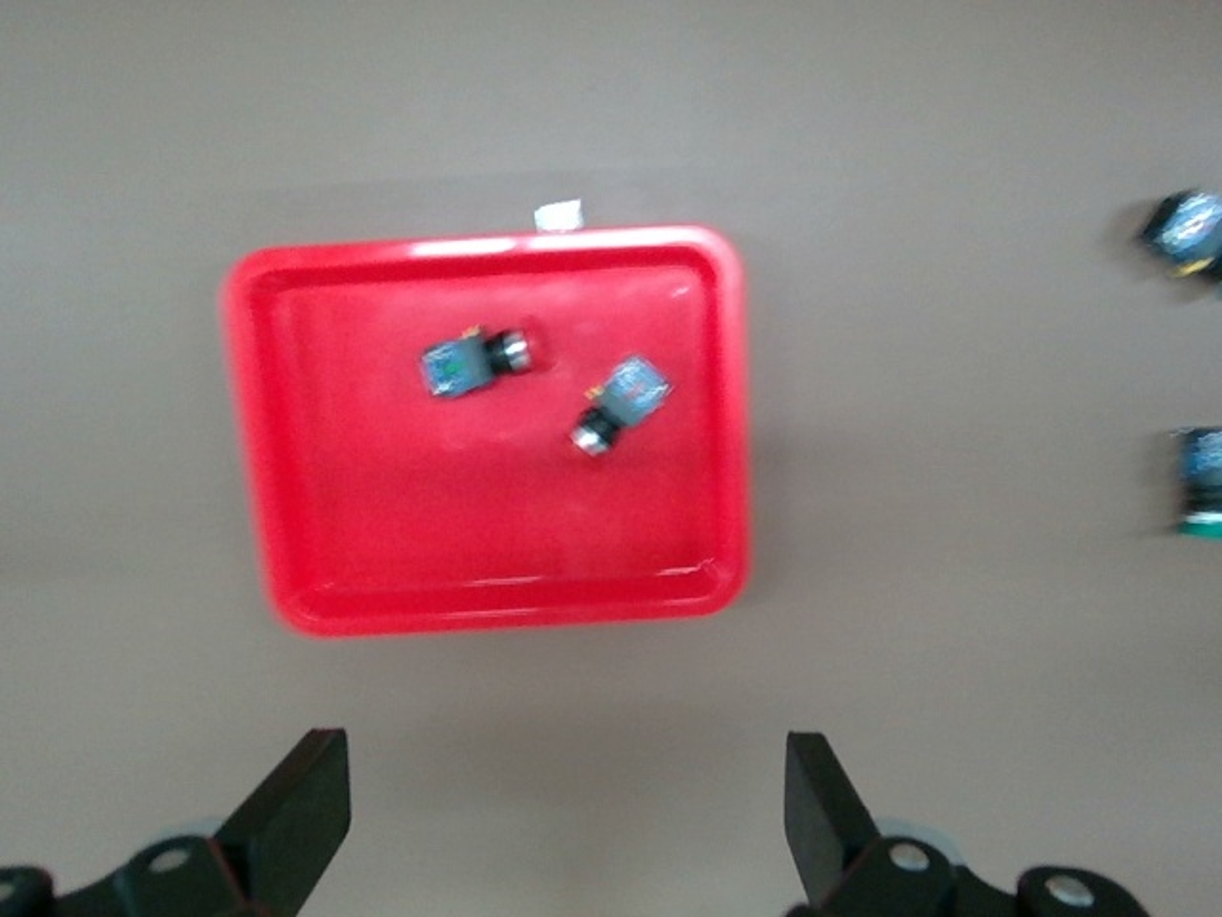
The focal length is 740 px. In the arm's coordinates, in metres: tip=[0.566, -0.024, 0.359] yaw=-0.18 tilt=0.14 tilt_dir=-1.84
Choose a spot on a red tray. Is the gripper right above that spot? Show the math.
Red tray: pixel (346, 516)
Where the gripper would land: (606, 449)
Gap right in the picture ≈ -0.188 m
Gap up in the picture ≈ -0.050 m
Picture right, in the arm's axes = (cos(yaw), sin(yaw)) = (cos(-0.18), sin(-0.18)) = (0.984, -0.179)
Picture up, in the arm's axes = (-sin(yaw), cos(yaw)) = (0.179, 0.984)
Move = gap right · picture right + gap up · picture up = -0.188 · (0.984, -0.179) + (-0.050) · (0.179, 0.984) = (-0.194, -0.016) m
Target = tip + move = (0.566, -0.024) + (-0.194, -0.016) = (0.372, -0.040) m
Distance to move = √((-0.194)² + (-0.016)²) = 0.195 m
Lined up (within 0.02 m)? 0.195 ≥ 0.02, so no
